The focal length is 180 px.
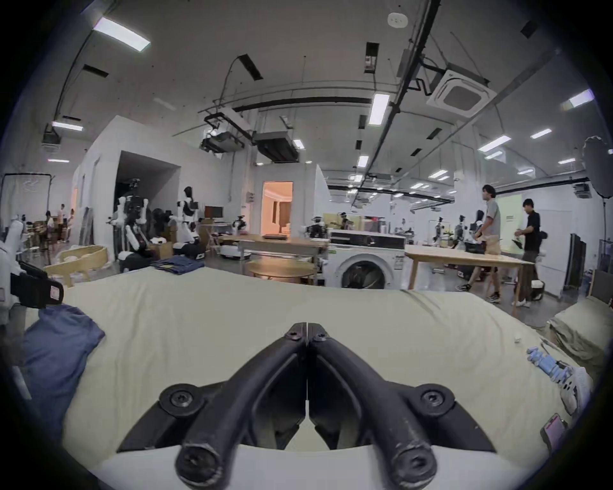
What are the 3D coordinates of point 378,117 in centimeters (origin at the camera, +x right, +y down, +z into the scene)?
(161.3, -286.3, 322.6)

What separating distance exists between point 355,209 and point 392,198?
1729 millimetres

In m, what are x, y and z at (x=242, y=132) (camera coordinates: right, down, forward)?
(-1.962, -3.484, 4.686)

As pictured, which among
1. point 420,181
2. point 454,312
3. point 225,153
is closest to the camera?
point 454,312

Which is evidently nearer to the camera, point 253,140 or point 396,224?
point 253,140

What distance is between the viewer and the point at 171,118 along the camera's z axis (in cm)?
359.0

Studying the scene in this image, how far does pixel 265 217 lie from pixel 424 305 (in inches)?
261.18

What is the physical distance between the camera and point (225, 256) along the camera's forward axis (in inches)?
157.01

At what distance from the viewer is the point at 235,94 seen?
389.8cm

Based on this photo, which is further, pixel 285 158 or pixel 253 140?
pixel 285 158

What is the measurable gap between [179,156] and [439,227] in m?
8.385

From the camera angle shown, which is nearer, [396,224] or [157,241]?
[157,241]

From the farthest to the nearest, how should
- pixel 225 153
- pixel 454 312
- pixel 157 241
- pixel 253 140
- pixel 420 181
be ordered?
pixel 420 181 > pixel 225 153 > pixel 253 140 > pixel 157 241 > pixel 454 312

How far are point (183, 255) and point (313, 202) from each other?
448.1 cm

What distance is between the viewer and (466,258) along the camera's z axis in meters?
1.109

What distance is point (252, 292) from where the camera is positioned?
0.774 metres

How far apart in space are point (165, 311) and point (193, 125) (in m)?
6.231

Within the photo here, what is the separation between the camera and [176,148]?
3.643 meters

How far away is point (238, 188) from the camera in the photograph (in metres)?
5.806

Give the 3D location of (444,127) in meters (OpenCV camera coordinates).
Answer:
(5.384, -4.613, 4.715)

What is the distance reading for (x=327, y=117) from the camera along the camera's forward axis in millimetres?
5882

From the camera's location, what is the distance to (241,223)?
3.728 meters

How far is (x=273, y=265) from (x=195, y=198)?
4.238m
